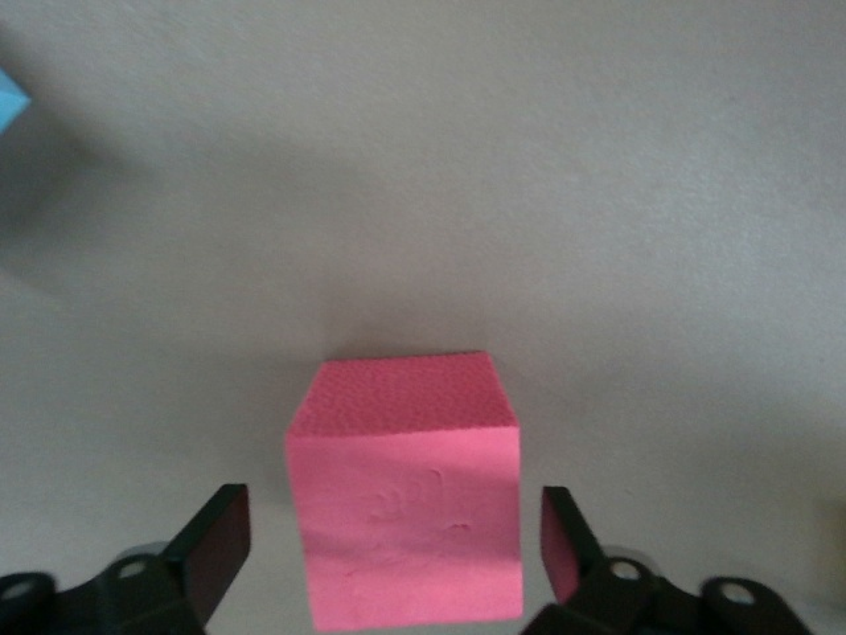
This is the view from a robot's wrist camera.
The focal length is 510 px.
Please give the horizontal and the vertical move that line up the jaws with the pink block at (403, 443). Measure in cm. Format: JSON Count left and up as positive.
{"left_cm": -0.5, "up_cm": 3.5}
